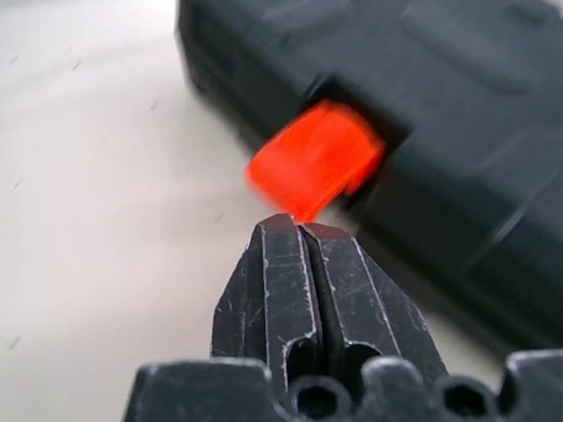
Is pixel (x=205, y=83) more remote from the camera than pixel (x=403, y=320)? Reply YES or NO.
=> YES
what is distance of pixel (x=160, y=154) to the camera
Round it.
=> approx. 9 in
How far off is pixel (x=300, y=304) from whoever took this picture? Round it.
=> approx. 3 in
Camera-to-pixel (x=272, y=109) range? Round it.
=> approx. 7 in
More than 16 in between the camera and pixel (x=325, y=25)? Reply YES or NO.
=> NO
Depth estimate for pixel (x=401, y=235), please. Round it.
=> approx. 7 in
